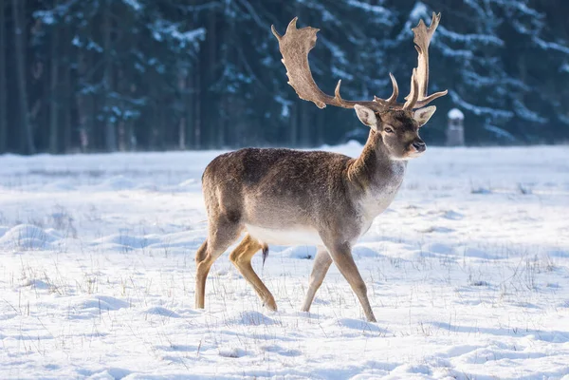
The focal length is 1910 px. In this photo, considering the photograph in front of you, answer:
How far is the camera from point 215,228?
50.8 ft

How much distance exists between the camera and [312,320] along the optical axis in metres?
13.9

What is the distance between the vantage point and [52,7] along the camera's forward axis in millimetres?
78437

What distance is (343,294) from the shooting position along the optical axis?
16734 mm

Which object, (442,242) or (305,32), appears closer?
(305,32)

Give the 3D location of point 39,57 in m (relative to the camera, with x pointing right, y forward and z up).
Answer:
(-10.13, 78.87, 5.47)

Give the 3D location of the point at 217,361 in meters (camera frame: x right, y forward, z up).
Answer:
(-0.39, 11.08, -0.99)

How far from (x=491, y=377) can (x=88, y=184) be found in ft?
92.9

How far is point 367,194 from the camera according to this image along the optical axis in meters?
14.6

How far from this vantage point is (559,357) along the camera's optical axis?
11.4 metres

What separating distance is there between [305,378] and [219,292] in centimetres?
623

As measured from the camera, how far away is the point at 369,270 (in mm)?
19141

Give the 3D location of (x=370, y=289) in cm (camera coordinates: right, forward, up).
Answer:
(77, 1711, -89)

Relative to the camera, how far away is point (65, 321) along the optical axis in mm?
13367

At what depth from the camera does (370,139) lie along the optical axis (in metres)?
15.2

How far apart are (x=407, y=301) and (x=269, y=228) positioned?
4.79 feet

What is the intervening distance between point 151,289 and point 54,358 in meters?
5.71

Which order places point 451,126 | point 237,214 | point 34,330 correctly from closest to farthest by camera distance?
1. point 34,330
2. point 237,214
3. point 451,126

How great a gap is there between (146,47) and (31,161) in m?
20.9

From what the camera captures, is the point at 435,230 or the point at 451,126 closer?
the point at 435,230

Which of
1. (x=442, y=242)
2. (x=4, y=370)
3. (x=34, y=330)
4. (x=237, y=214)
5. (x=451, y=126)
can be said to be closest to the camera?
(x=4, y=370)

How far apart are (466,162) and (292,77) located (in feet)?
114

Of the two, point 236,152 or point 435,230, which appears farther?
point 435,230
